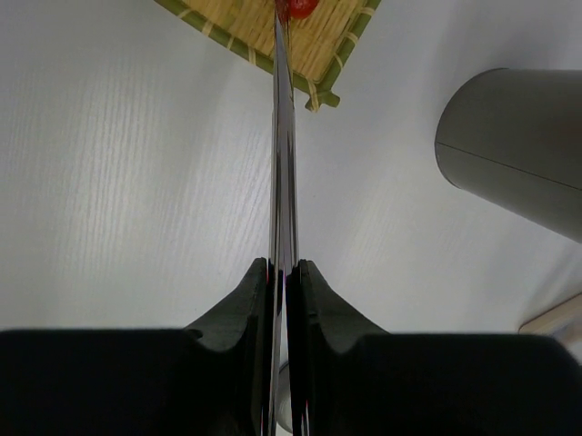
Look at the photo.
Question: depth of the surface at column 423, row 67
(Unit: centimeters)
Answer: 27 centimeters

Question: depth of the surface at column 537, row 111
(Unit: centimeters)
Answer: 22 centimeters

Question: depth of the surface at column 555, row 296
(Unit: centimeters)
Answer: 42 centimeters

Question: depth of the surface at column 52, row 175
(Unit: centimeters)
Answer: 24 centimeters

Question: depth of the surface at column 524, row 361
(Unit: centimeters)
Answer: 3 centimeters

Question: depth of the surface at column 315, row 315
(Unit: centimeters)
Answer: 9 centimeters

